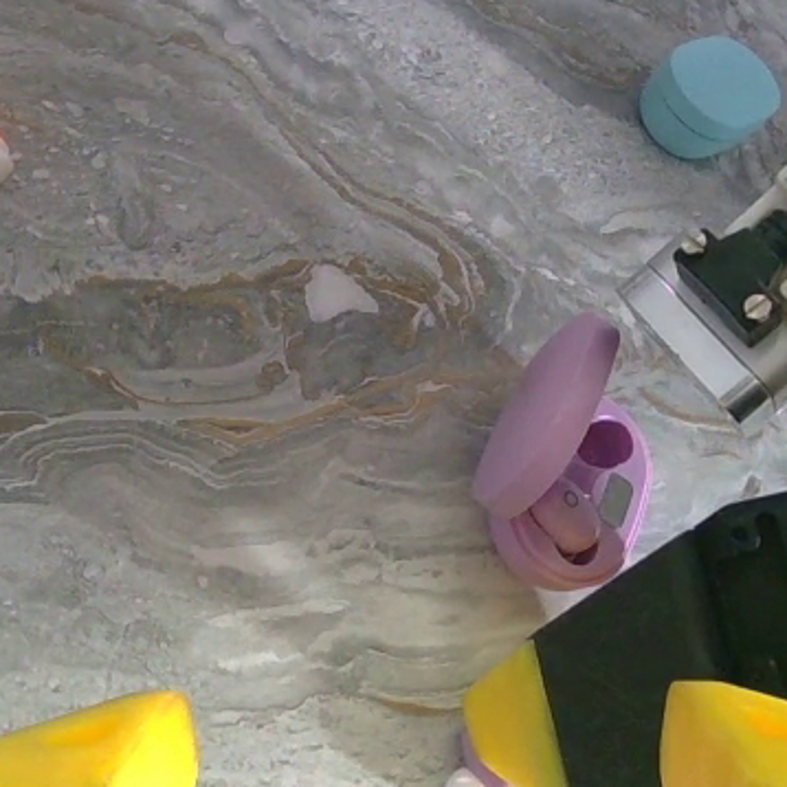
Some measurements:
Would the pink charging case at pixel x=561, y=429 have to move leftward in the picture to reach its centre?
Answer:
yes
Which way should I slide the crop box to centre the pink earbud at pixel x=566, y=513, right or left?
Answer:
right
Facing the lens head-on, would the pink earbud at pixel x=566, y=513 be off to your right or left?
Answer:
left
